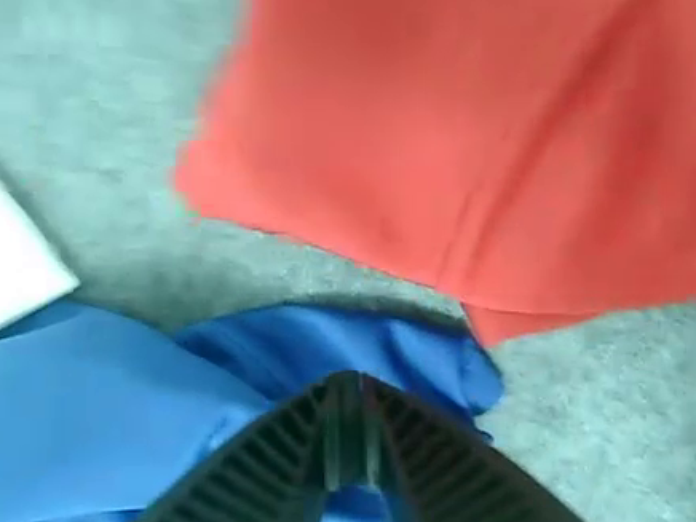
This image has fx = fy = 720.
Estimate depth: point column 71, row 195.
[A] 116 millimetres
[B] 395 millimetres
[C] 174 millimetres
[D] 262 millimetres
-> [D] 262 millimetres
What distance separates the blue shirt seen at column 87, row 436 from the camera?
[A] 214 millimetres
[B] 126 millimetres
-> [A] 214 millimetres
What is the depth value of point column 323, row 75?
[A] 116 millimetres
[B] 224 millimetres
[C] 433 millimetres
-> [B] 224 millimetres
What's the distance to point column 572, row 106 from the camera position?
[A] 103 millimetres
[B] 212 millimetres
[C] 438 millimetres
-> [B] 212 millimetres
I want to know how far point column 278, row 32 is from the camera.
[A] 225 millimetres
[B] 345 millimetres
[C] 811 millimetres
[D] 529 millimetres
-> [A] 225 millimetres
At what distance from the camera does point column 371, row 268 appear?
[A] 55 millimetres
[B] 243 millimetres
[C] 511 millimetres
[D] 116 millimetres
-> [B] 243 millimetres
